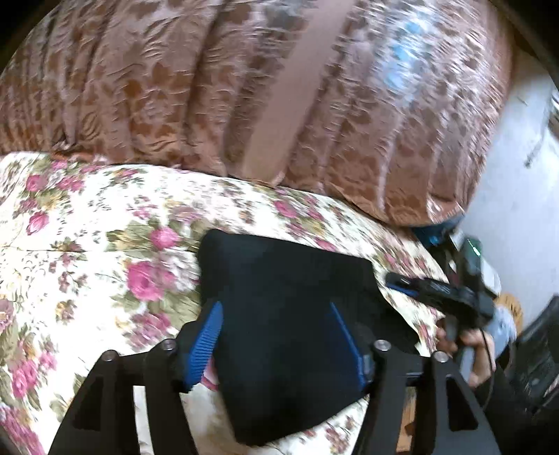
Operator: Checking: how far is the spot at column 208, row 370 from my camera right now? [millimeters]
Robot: Roughly 190 mm.
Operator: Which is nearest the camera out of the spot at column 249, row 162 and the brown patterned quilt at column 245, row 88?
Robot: The nearer one is the brown patterned quilt at column 245, row 88.
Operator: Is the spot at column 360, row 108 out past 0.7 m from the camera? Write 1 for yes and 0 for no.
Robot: 0
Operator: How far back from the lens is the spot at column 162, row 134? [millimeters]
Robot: About 399 mm from the camera.
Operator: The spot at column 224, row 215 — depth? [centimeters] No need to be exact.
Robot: It's roughly 40 cm from the lens.
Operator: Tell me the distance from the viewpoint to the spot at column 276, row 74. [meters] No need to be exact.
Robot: Estimated at 0.37 m.
